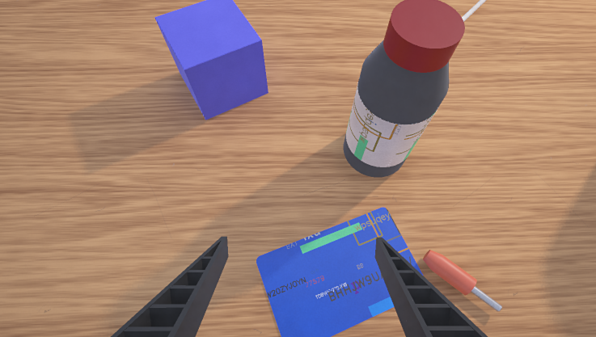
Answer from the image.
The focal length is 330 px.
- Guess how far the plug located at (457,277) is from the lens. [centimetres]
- 17.4 cm
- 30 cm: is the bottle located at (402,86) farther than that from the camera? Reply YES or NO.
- NO
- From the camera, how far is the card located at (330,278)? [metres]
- 0.184 m
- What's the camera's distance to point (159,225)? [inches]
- 7.8 in
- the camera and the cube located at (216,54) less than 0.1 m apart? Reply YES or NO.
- NO
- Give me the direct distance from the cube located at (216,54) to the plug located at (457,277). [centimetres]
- 18.6 cm
